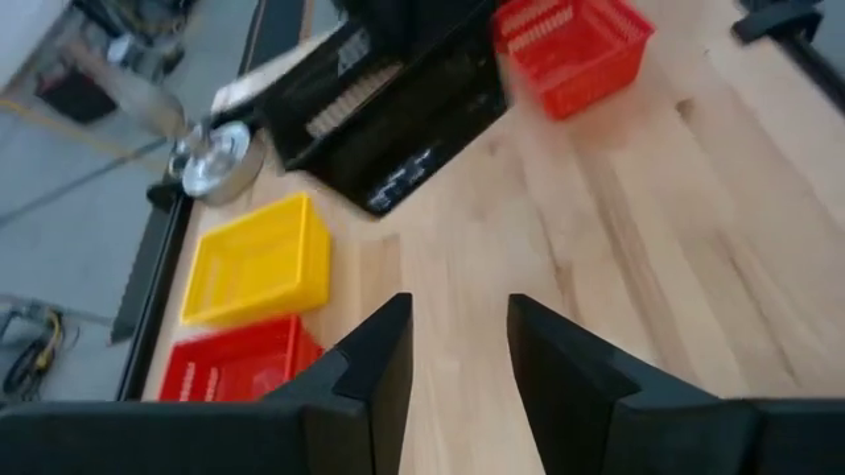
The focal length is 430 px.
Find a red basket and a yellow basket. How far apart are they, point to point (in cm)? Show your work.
Red basket: at (573, 40), depth ≈ 46.8 cm
Yellow basket: at (259, 271), depth ≈ 49.6 cm
Gap in the image plane ≈ 43.8 cm
Depth gap = 49.6 − 46.8 = 2.8 cm
Distance = √(gap in the image plane² + depth gap²) = √(43.8² + 2.8²) = 43.9 cm
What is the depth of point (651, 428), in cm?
5.2
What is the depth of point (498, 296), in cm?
36.2
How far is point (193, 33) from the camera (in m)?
3.73
